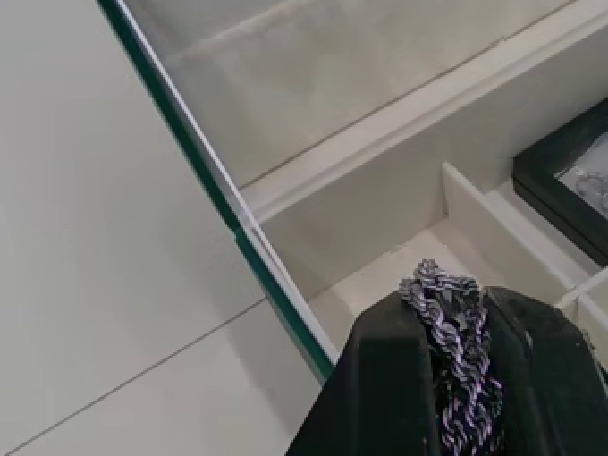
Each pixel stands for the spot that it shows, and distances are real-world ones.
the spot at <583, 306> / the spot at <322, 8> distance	13.8 centimetres.
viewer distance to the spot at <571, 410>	6.2 centimetres.
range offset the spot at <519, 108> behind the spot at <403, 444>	21.6 centimetres.
